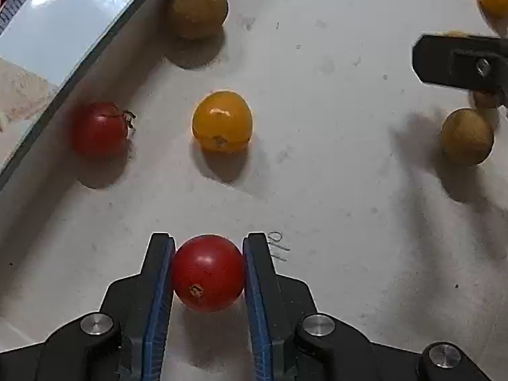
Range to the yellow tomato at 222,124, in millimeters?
141 millimeters

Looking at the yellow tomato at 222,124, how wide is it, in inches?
0.8 inches

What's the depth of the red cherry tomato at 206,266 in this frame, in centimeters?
10.4 centimeters

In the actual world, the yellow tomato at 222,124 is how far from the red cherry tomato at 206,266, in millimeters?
53 millimeters

